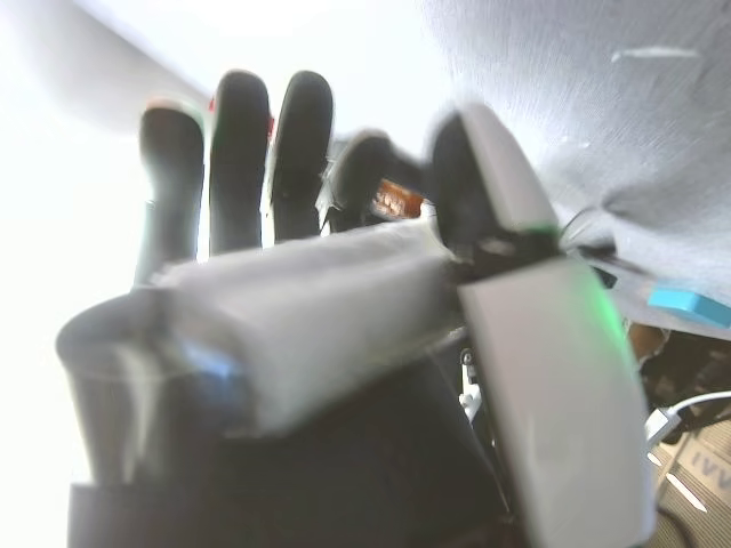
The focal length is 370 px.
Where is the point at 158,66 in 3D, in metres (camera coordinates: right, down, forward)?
(-0.186, -0.202, 0.310)

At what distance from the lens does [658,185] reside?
0.140 m

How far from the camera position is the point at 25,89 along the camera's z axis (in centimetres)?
27.2

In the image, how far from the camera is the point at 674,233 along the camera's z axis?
6.92 inches

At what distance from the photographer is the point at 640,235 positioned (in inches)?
7.85

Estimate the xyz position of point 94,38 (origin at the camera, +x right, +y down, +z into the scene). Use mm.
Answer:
(-215, -201, 268)

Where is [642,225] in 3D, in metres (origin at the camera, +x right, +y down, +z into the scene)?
(0.145, -0.036, 0.185)

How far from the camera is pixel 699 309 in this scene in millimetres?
254

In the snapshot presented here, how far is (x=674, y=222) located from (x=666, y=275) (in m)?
0.111

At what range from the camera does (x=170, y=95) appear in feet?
1.108

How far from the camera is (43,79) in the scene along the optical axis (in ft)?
0.897

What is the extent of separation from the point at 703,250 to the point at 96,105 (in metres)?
0.465

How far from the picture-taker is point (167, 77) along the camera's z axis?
32.1cm

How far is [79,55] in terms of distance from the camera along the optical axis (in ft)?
0.894
